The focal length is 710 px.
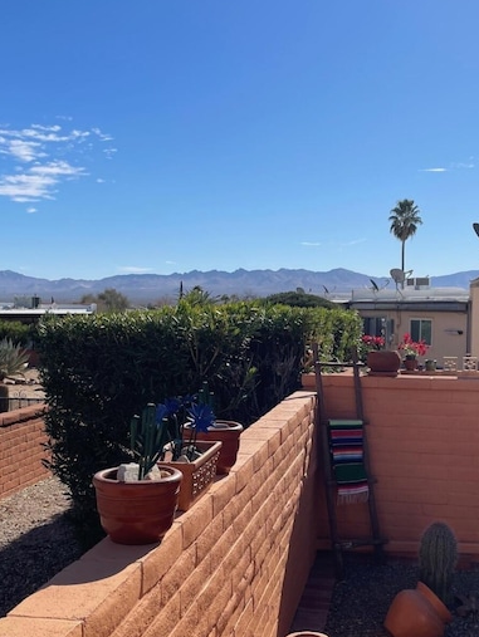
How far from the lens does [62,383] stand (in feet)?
19.6

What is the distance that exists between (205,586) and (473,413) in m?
4.04

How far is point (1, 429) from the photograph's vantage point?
7649mm

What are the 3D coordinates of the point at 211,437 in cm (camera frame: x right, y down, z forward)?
(-12, 54, 319)

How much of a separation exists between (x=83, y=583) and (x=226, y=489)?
3.87 ft

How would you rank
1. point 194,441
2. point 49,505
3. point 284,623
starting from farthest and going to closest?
point 49,505
point 284,623
point 194,441

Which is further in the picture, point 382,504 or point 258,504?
point 382,504

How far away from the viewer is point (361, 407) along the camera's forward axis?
20.1 feet

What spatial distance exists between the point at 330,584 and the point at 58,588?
4282mm

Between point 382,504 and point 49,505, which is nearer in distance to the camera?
point 382,504

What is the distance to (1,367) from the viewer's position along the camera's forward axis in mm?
14972

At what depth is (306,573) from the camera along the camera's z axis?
18.3 ft

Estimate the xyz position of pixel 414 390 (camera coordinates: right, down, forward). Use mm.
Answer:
(1517, 628, 6100)

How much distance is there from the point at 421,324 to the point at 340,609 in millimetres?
20332

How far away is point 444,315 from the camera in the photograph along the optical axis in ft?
79.4

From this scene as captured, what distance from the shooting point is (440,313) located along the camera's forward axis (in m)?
24.2

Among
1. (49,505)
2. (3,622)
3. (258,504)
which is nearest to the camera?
(3,622)

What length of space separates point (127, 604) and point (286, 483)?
112 inches

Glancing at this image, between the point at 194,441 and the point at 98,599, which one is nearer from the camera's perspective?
the point at 98,599

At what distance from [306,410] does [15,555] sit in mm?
2771

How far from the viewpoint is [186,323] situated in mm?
5905

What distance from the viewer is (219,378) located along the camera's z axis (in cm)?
610

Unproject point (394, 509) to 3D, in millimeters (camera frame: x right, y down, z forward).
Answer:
(1365, 1692, 6153)
